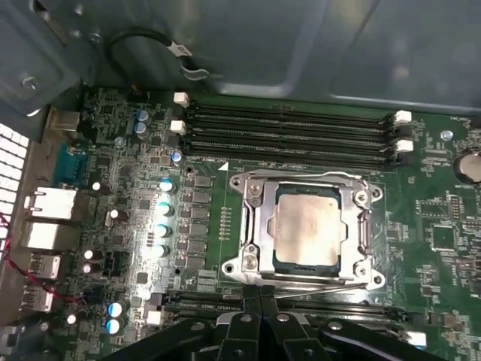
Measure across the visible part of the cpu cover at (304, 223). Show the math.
True span: about 7.5 cm
Edge pixels: (303, 291), (306, 173)
Span in the image = sqrt((306 - 303)^2 + (291 - 173)^2) = 118 px
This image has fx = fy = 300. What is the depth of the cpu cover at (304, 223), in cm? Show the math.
Distance = focal length * true span / span in the image = 300 * 7.5 / 118 = 19.1 cm
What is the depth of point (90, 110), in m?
0.206
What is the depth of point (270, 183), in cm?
19.3
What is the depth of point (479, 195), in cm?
20.1
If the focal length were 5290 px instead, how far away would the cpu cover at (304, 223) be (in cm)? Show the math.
Distance = focal length * true span / span in the image = 5290 * 7.5 / 118 = 336.2 cm
